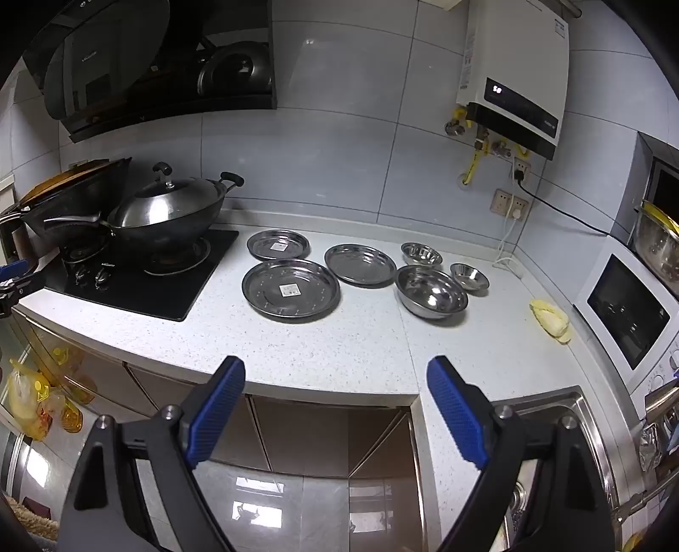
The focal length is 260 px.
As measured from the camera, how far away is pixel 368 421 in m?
0.443

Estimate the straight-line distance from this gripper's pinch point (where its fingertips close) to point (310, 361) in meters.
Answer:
0.296

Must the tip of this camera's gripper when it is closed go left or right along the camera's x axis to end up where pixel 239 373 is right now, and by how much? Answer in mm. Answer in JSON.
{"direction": "left", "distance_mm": 43}

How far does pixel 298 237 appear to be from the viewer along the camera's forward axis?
0.740 meters

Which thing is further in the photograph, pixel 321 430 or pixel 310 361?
pixel 321 430

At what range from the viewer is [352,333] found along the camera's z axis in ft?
1.562

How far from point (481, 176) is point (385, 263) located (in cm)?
47.0

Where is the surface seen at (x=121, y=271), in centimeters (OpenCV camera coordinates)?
(-55.6, -3.9, 50.5)

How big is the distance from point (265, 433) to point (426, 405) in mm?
368

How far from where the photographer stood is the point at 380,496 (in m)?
0.792

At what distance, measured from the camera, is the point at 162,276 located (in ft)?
1.697

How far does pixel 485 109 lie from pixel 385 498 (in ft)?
4.453

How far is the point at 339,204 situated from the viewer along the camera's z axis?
2.585 ft

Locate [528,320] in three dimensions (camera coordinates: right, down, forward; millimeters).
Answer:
(543, 97, 588)

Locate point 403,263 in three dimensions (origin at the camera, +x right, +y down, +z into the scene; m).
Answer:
(0.193, -0.065, 0.734)

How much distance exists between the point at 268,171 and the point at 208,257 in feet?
1.048

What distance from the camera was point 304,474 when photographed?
75.5 centimetres

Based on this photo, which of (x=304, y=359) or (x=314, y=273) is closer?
(x=304, y=359)

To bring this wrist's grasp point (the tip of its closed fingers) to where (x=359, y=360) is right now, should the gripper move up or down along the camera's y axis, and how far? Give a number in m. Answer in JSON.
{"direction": "down", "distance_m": 0.088}

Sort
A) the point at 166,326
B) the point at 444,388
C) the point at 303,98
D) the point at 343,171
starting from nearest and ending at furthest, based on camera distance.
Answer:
the point at 444,388
the point at 166,326
the point at 303,98
the point at 343,171

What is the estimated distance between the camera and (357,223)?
0.813 meters

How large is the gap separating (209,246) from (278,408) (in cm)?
46.2

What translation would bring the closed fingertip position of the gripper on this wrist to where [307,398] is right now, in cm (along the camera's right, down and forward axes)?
(-4.7, 14.1, 25.8)

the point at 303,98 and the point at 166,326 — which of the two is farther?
the point at 303,98

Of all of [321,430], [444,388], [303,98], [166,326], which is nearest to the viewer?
[444,388]

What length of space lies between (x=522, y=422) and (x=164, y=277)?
65.3cm

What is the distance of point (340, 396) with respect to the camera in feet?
1.245
